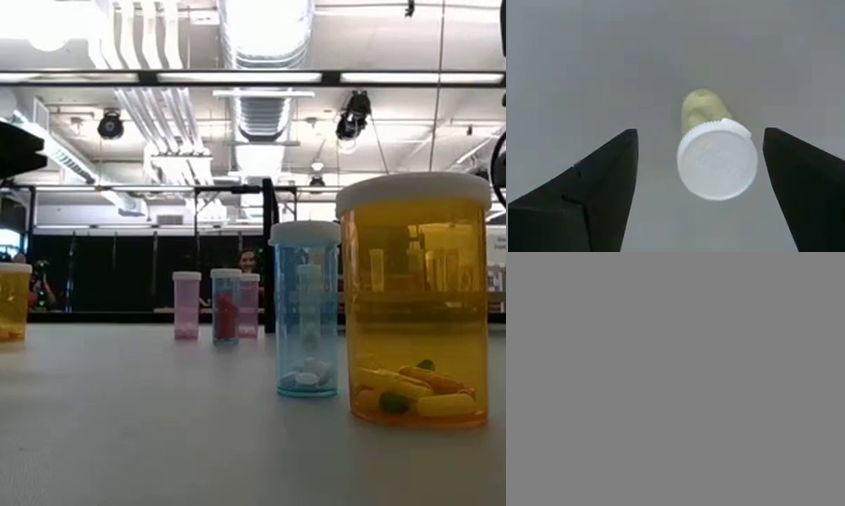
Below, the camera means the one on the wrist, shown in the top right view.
Input: Compute the distance from the fingertips to the yellowish bottle @ (711,148). Report lengths in cm.
Output: approx 1.6cm
